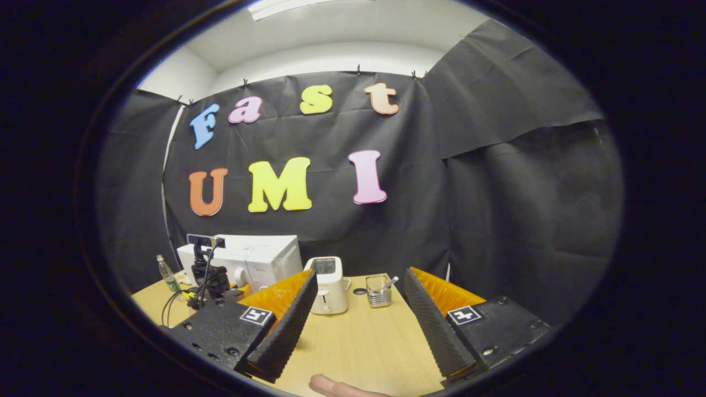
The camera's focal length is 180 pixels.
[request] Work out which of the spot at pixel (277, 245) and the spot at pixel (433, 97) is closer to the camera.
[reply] The spot at pixel (277, 245).
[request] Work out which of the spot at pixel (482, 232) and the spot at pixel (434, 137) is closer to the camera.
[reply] The spot at pixel (482, 232).
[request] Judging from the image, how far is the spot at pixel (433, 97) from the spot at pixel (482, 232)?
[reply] 92.8 cm.
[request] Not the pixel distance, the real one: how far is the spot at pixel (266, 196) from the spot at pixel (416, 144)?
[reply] 86.2 cm.
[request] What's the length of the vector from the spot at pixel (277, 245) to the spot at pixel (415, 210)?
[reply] 66.2 cm.
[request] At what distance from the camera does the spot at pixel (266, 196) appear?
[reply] 84.8 cm.
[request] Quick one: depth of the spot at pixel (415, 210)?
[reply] 86.3 cm.
